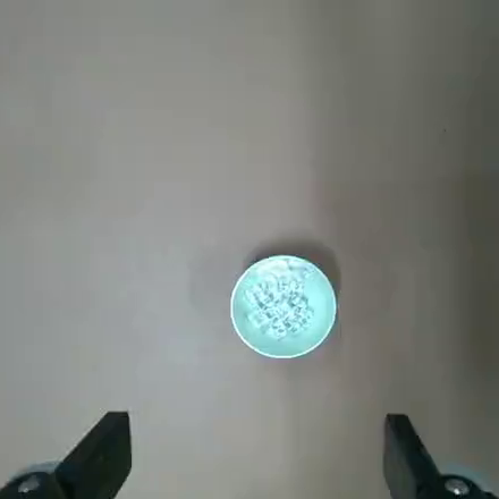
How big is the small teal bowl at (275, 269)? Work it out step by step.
Real size ≈ 13.8 cm
Edges: (230, 306), (336, 306)
Size in pixels = 336 - 230 = 106 px
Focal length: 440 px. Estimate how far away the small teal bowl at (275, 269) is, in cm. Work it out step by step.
Distance from the camera = focal length × real size / size in pixels = 440 × 13.8 / 106 = 57.3 cm
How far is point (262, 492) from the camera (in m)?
0.66
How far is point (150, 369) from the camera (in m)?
0.62
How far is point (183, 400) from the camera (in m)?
0.63
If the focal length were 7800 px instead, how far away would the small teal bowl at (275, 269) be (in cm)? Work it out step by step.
Distance from the camera = focal length × real size / size in pixels = 7800 × 13.8 / 106 = 1015.5 cm
